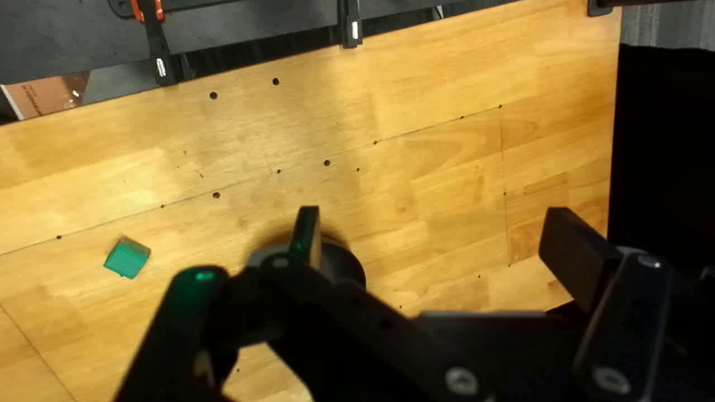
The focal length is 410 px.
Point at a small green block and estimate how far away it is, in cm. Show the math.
Position in the image: (127, 257)
Endpoints: (118, 274), (136, 242)
Size in the image = sqrt((136 - 118)**2 + (274 - 242)**2) = 37 px
True size ~ 4.8 cm
Depth = focal length * true size / size in the image = 410 * 4.8 / 37 = 53.2 cm
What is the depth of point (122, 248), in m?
0.54
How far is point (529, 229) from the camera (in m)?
0.74
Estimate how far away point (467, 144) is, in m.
0.65
